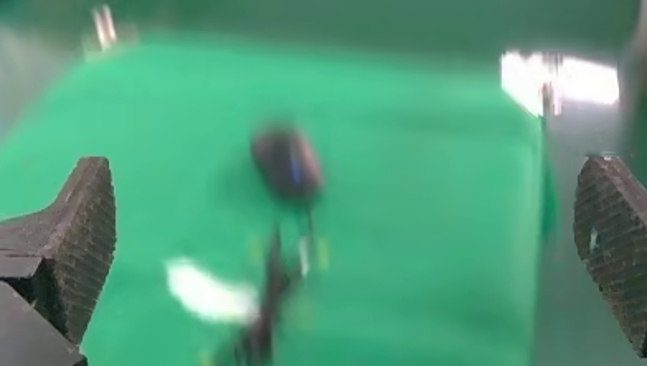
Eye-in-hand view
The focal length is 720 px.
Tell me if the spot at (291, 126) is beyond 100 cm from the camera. no
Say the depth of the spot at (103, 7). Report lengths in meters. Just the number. 2.698
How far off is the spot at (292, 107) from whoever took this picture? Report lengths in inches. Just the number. 32.7
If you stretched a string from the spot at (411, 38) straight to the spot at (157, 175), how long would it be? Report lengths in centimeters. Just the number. 181.8
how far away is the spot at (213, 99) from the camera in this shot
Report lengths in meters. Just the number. 0.847
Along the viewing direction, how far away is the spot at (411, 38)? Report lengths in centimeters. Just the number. 243.4
